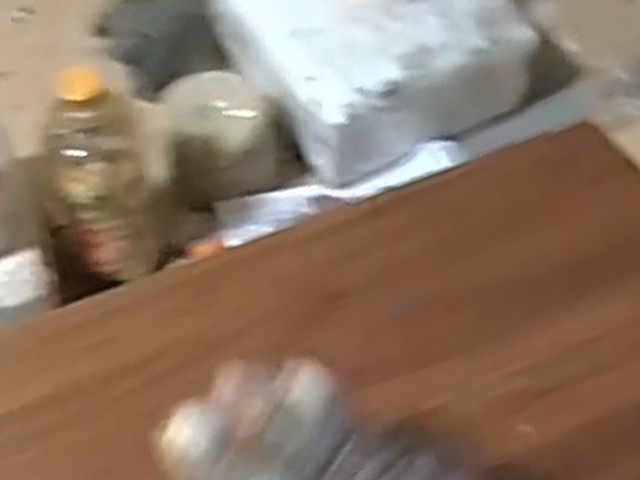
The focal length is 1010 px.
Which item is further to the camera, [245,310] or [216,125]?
[216,125]

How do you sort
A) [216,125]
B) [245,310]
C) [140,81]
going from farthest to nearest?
1. [140,81]
2. [216,125]
3. [245,310]

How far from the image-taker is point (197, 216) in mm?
828

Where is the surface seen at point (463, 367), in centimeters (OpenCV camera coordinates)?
(7.1, 6.4, 51.4)

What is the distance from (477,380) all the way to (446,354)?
0.022 meters

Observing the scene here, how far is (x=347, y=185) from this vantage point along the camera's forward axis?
87.3 centimetres

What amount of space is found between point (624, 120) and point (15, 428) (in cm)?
63.9

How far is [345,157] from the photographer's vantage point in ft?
2.761

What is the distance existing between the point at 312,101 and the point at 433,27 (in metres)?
0.120

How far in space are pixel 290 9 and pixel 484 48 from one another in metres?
0.166

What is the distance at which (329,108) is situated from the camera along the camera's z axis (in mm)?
808

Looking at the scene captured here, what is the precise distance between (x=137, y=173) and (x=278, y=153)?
200mm

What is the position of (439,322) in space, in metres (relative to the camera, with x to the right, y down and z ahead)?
(0.061, 0.042, 0.527)

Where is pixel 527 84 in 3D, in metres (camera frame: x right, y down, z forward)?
(0.179, -0.136, 0.901)

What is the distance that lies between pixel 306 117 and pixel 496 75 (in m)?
0.166

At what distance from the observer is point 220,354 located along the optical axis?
53.0cm

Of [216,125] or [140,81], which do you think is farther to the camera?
[140,81]

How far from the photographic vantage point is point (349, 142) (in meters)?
0.829

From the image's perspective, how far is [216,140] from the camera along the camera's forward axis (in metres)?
0.807

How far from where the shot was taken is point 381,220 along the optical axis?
0.575 m

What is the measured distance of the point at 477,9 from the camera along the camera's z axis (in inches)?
33.21

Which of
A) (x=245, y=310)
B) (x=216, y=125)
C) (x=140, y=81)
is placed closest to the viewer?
(x=245, y=310)
